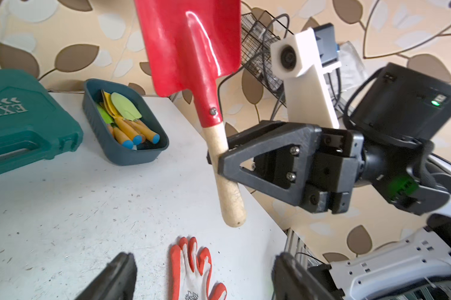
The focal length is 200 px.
**Which sideways move, left or right, lines the gripper up with the handle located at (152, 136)?
(A) right (B) left**
B

**Would a robot that picked up the handle and carried it to the red shovel need to move it farther from the camera or closer to the camera?
(A) closer (B) farther**
A

**Is the red shovel located right or left of the gripper in the camera view?
(A) right (B) left**
B

**Picture-wise, is the handle up or down from the red shovel?
(A) up (B) down**
B

